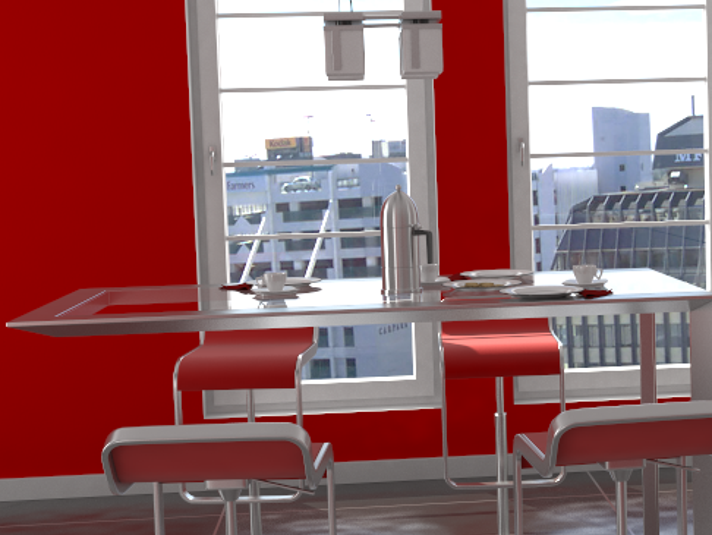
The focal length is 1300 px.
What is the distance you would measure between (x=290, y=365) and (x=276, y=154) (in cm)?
160

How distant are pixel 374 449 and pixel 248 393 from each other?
1.30m

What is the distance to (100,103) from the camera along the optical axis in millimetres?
5393

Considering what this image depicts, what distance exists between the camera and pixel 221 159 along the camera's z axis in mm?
5519

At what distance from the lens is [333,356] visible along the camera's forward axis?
5.60 m

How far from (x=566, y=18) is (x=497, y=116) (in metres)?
0.54

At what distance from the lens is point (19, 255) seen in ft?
17.9

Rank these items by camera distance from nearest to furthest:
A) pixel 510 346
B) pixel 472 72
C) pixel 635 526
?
pixel 510 346 < pixel 635 526 < pixel 472 72

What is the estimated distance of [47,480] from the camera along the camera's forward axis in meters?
5.51

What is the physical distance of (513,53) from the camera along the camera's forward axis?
18.0 ft

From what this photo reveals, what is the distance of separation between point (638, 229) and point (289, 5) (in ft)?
5.80

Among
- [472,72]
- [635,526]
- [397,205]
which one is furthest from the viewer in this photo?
[472,72]

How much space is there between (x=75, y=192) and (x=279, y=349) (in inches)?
60.0

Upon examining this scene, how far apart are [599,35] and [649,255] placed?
3.19 feet

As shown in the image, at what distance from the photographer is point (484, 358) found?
13.7 ft

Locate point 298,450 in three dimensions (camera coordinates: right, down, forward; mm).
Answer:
(-111, 356, 2553)

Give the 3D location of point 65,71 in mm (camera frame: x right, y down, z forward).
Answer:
(-1169, -795, 5383)

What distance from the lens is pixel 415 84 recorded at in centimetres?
549

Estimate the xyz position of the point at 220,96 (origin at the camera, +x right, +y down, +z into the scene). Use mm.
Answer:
(-562, -718, 5507)

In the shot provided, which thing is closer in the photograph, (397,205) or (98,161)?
(397,205)

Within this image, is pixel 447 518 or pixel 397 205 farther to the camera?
pixel 447 518

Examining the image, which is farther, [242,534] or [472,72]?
[472,72]

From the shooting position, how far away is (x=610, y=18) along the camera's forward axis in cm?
548
